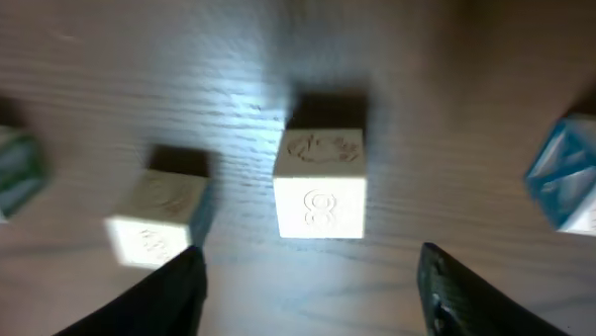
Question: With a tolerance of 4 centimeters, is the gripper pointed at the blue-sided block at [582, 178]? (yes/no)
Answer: no

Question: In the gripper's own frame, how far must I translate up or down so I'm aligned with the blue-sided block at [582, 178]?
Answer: up: 2.0 centimeters

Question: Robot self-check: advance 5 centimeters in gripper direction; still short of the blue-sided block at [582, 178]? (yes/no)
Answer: no

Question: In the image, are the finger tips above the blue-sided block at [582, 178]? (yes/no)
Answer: no

